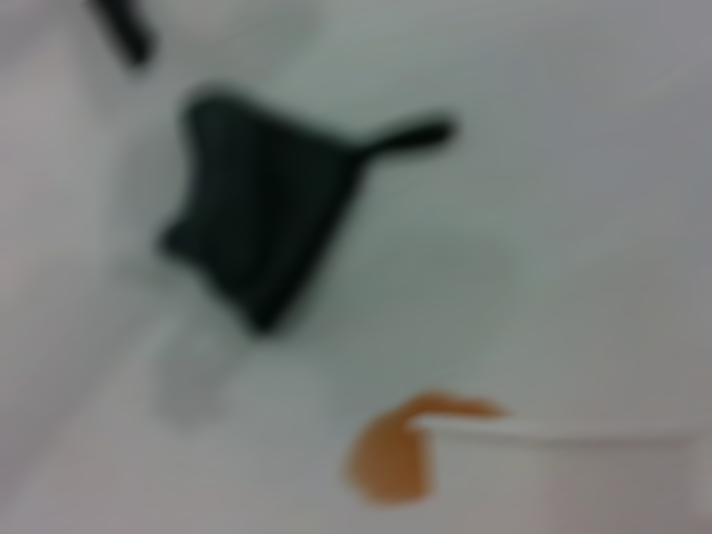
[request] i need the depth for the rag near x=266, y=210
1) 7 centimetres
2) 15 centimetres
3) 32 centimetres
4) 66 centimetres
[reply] 3
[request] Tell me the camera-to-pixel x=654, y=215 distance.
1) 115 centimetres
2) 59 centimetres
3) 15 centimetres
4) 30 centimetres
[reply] 4
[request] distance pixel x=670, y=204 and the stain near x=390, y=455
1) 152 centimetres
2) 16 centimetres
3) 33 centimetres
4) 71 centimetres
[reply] 2
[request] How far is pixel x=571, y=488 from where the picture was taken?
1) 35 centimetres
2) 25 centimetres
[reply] 2
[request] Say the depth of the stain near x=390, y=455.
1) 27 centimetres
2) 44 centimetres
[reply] 1
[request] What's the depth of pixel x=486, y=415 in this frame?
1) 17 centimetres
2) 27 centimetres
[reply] 2
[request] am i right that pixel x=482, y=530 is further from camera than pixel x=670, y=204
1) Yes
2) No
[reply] 2
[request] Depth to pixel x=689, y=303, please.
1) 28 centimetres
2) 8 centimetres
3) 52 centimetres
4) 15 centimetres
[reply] 1
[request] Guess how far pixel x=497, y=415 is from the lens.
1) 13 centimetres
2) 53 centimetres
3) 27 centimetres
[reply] 3
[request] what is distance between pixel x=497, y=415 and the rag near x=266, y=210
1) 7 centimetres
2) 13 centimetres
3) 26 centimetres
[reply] 2
